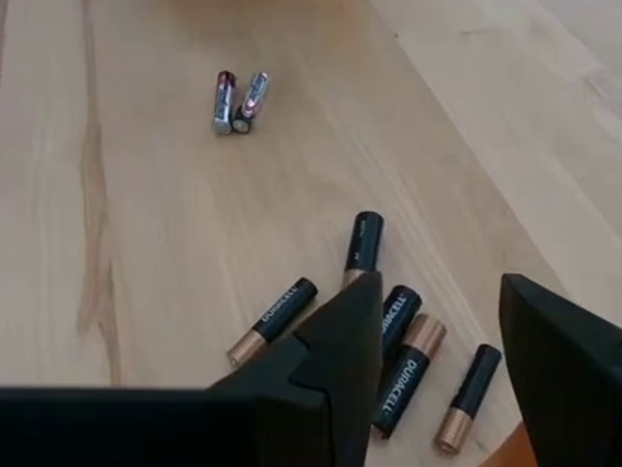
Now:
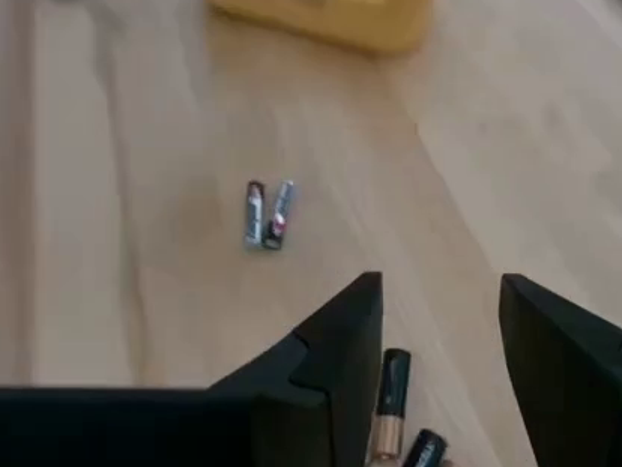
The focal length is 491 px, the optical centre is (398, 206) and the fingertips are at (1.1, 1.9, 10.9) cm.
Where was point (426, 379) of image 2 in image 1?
[401, 246]
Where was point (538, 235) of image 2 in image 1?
[527, 131]
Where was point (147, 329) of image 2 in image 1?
[106, 198]
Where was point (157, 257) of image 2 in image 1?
[122, 139]
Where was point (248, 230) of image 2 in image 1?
[217, 112]
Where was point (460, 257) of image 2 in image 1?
[439, 144]
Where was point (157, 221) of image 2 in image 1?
[126, 111]
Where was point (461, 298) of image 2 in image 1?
[440, 178]
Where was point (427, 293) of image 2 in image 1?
[403, 172]
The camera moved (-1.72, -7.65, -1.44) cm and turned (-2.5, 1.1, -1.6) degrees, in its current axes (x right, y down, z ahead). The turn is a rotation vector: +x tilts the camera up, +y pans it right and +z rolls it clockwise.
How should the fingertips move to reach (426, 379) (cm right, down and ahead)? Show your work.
In image 1: (401, 246)
Lens distortion: small
Corrected for the turn = (401, 246) rotated by (2.5, -1.1, 1.6) degrees = (391, 224)
Parallax in y = 224 - 379 = -155 px
Pixels from centre = 224 - 206 = 18 px
Depth = (focal length * move down - pixels from centre * move ahead) / parallax = (491 * (-7.65) - 18 * (-1.44)) / (-155) = (-3756.15 - (-25.92)) / (-155) = -3730.23 / (-155) = 24.1 cm
Right of the camera = (x - centre x) * depth / focal length = (426 - 398) * 24.1 / 491 = 1.4 cm
Down from the camera = (y - centre y) * depth / focal length = (379 - 206) * 24.1 / 491 = 8.5 cm
Offset = (right, down, depth) - fingertips = (1.4, 8.5, 24.1) - (1.1, 1.9, 10.9) = (0.3, 6.6, 13.2) cm
Would the fingertips close on that exact spot? no
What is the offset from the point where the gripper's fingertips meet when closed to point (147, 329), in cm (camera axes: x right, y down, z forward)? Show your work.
In image 1: (106, 198)
Lens distortion: small
Corrected for the turn = (106, 198) rotated by (2.5, -1.1, 1.6) degrees = (93, 168)
Parallax in y = 168 - 329 = -161 px
Pixels from centre = 168 - 206 = -38 px
Depth = (focal length * move down - pixels from centre * move ahead) / parallax = (491 * (-7.65) - (-38) * (-1.44)) / (-161) = (-3756.15 - 54.72) / (-161) = -3810.87 / (-161) = 23.7 cm
Right of the camera = (x - centre x) * depth / focal length = (147 - 398) * 23.7 / 491 = -12.1 cm
Down from the camera = (y - centre y) * depth / focal length = (329 - 206) * 23.7 / 491 = 5.9 cm
Offset = (right, down, depth) - fingertips = (-12.1, 5.9, 23.7) - (1.1, 1.9, 10.9) = (-13.2, 4.0, 12.8) cm
Would the fingertips close on that exact spot? no
